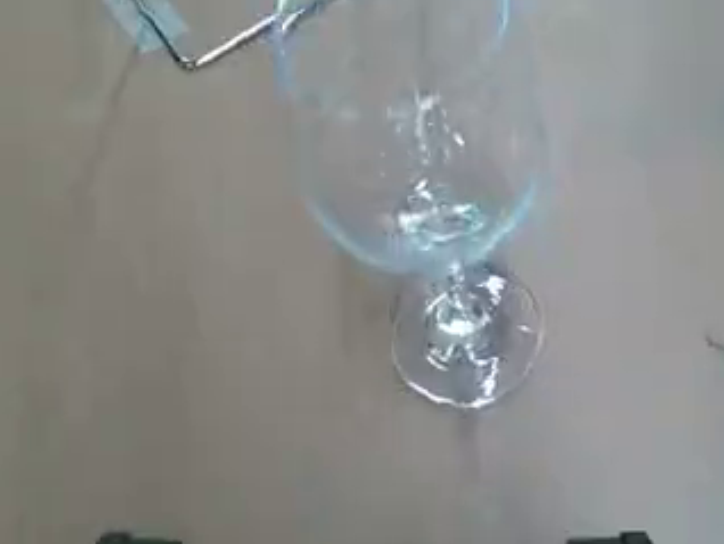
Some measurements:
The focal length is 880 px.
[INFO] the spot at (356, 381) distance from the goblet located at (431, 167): 0.116 m
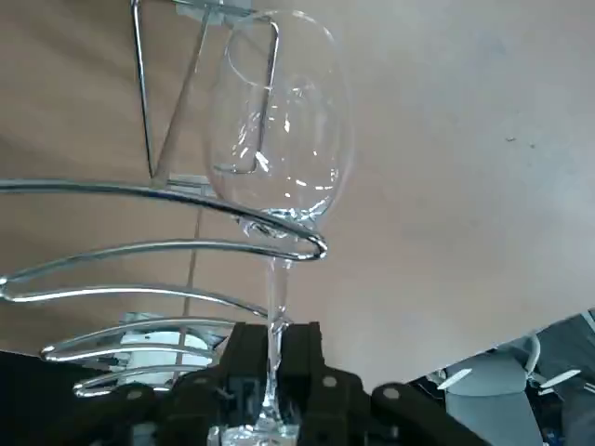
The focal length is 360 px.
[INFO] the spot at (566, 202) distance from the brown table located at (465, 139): 0.221 m
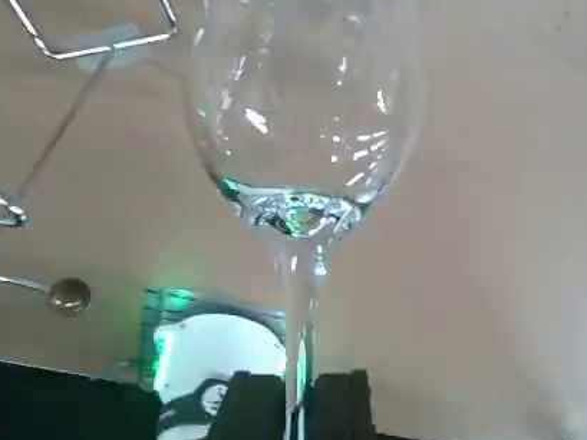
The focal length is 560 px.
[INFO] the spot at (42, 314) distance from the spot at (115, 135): 0.354 m
